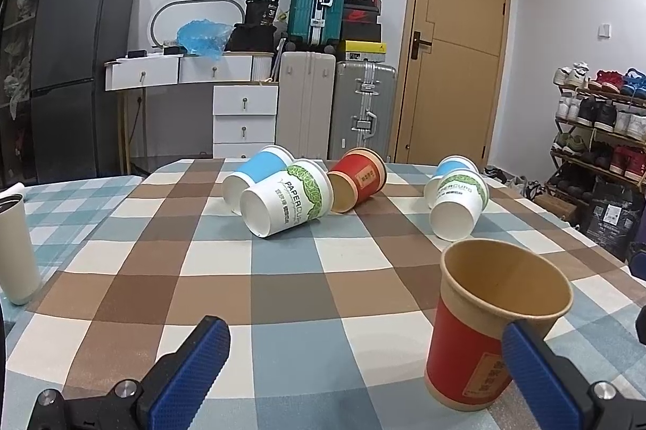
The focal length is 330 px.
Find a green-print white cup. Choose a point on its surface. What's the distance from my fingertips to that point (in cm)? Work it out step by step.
Where the fingertips would meet: at (365, 310), depth ≈ 13.1 cm
Green-print white cup: at (292, 196), depth ≈ 32.7 cm
Ahead = object depth − fingertip depth = 32.7 − 13.1 = 19.6 cm
Right of the fingertips ≈ -7.5 cm
Down from the fingertips ≈ -6.4 cm
Straight-line distance = √(ahead² + right² + down²) = √(19.6² + (-7.5)² + (-6.4)²) = 21.9 cm
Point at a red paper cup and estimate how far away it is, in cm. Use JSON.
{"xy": [493, 283], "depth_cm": 18.7}
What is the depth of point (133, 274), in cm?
23.7
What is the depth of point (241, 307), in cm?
23.0
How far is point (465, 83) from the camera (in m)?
2.413
